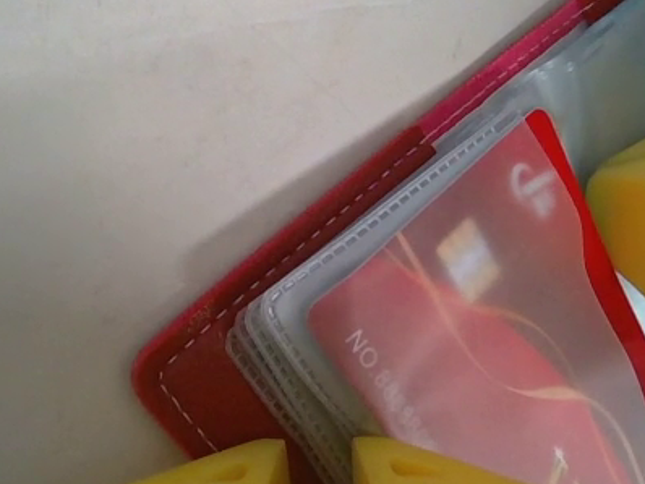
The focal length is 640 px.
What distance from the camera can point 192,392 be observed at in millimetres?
87

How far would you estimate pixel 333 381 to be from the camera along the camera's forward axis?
8.8 cm

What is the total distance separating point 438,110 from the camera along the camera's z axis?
105mm

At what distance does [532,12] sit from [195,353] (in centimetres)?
8.4

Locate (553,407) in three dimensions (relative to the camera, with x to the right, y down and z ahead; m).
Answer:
(0.038, 0.027, 0.105)

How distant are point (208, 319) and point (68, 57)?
0.126 feet

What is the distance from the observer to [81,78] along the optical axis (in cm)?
7.9

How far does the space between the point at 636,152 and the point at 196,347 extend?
8.6cm

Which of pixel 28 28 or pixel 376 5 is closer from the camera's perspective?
pixel 28 28

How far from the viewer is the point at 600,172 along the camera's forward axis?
114 mm

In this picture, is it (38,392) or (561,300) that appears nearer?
(38,392)

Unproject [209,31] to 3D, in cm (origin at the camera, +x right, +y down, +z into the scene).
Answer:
(-1.5, -2.9, 8.6)

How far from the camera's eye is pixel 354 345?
8.8 cm

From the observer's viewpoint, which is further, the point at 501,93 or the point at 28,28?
the point at 501,93

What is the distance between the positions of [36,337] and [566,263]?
0.08 meters

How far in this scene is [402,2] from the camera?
101 millimetres

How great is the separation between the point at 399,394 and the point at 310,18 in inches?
2.21

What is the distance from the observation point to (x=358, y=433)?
9.0cm

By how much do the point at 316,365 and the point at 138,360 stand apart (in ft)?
0.08

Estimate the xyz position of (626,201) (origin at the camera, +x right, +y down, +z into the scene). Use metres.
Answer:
(0.051, -0.007, 0.108)

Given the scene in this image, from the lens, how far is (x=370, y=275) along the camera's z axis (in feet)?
0.29
